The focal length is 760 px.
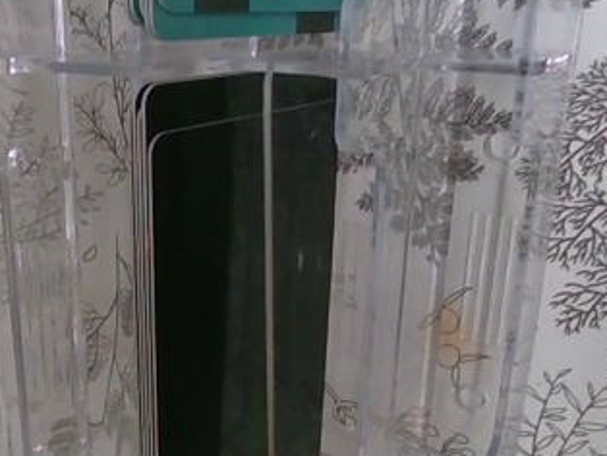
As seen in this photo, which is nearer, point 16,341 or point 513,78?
point 513,78

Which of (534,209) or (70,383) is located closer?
(534,209)

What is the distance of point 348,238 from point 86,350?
0.320 feet

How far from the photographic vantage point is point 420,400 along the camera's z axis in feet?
0.623

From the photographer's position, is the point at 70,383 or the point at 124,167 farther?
the point at 70,383

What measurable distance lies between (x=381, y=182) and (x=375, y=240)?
1.4cm

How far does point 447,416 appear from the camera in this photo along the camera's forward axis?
0.617 feet

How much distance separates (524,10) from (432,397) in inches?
3.66

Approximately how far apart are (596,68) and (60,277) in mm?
158

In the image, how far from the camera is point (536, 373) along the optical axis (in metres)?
0.177

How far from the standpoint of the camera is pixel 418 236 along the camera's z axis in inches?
7.04

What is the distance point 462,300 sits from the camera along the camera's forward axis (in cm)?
17.9

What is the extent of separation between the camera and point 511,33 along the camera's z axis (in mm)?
159

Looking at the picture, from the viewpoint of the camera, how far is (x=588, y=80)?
15.6 centimetres

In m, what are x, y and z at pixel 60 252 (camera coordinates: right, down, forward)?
(-0.074, 0.007, 0.224)

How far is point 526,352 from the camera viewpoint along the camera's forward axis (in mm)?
176

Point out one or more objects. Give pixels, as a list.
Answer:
- thin card (269,294)

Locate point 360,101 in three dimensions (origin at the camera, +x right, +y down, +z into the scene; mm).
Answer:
(13, -29, 175)
